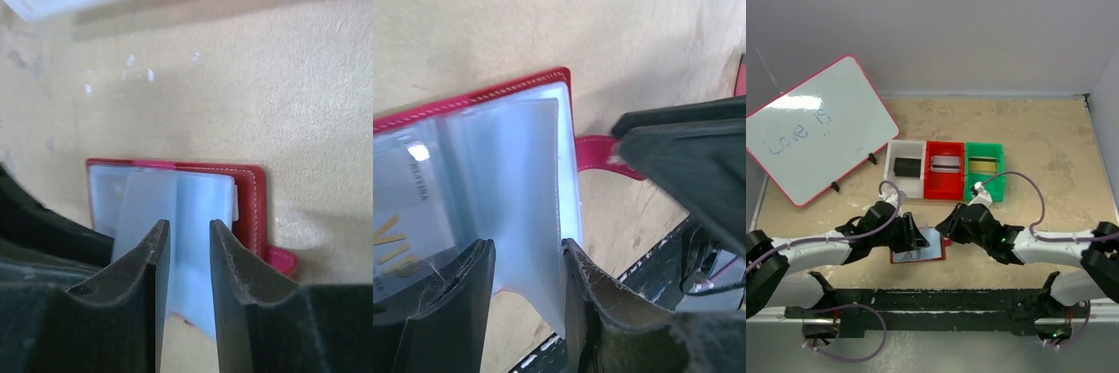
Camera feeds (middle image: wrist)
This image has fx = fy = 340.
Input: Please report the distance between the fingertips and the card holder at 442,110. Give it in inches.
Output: 2.6 in.
